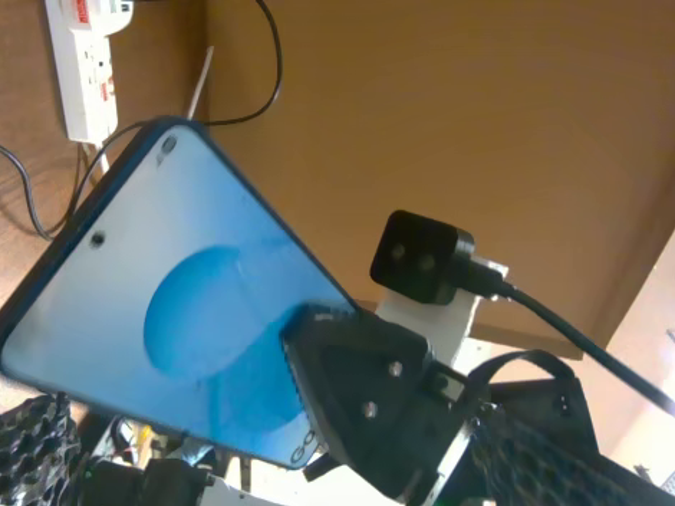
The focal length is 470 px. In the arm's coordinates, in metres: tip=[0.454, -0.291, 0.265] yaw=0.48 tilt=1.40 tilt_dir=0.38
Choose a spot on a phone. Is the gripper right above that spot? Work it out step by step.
Phone: at (138, 322)
Spot straight below the gripper: (14, 381)
Offset right in the picture ≈ 0.026 m
Offset up in the picture ≈ -0.001 m
Picture right, in the arm's axes = (cos(yaw), sin(yaw)) = (cos(0.48), sin(0.48)) = (0.887, 0.462)
Picture up, in the arm's axes = (-sin(yaw), cos(yaw)) = (-0.462, 0.887)
Move = offset right × picture right + offset up × picture up = 0.026 × (0.887, 0.462) + (-0.001) × (-0.462, 0.887) = (0.024, 0.011) m
Target = tip + move = (0.454, -0.291) + (0.024, 0.011) = (0.478, -0.280) m
Distance to move = √(0.024² + 0.011²) = 0.026 m
Lined up (within 0.02 m)? 0.026 ≥ 0.02, so no
